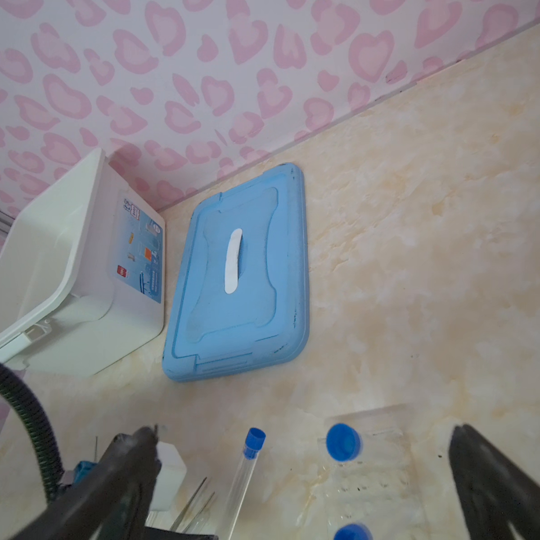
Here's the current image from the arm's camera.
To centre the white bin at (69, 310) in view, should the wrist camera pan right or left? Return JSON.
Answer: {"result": "left"}
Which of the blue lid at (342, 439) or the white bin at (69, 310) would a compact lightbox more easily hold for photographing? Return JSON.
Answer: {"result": "the blue lid"}
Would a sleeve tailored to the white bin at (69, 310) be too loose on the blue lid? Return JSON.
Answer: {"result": "yes"}
